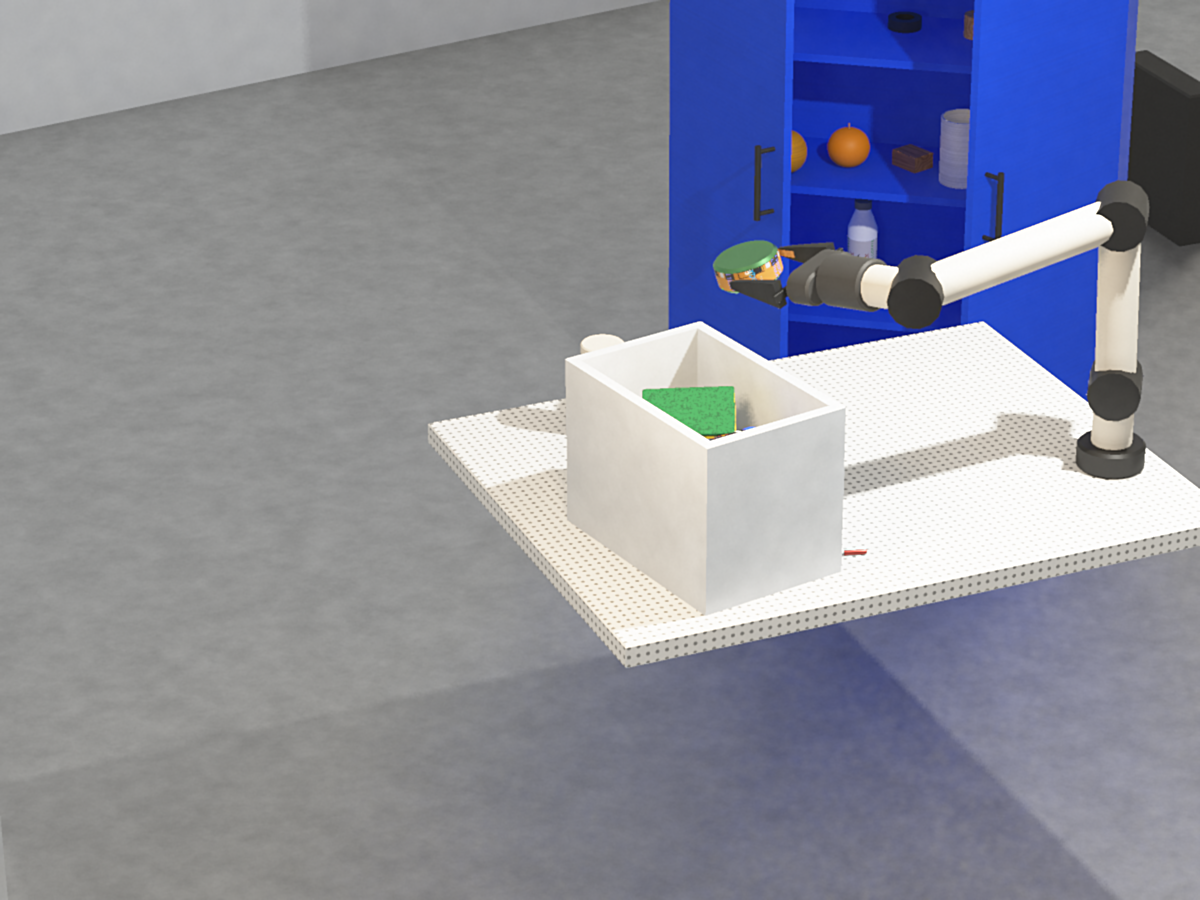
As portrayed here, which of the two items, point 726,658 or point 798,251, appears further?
point 726,658

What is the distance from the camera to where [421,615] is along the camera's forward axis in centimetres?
563.0

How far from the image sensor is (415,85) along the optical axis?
7.810 metres

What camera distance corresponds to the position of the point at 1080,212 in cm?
438.0

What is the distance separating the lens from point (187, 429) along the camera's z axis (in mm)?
6246

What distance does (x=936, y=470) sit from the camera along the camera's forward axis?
454.8cm

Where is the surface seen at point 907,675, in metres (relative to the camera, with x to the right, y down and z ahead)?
(0.470, 0.345, 5.450)

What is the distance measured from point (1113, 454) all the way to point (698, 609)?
0.636 metres

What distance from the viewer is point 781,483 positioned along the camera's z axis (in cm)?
419.2

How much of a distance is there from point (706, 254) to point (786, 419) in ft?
5.894

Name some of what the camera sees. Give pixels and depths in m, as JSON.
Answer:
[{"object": "can", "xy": [747, 263], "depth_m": 4.503}]

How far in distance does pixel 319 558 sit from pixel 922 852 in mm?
1276

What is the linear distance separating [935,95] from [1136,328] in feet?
5.537

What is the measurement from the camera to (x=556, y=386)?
20.995 feet

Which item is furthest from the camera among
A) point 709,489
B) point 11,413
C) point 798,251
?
point 11,413

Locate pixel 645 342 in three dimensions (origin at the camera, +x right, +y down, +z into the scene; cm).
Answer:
(5.6, -13.2, 437.5)

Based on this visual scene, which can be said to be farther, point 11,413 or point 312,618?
point 11,413

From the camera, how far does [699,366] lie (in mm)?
4432
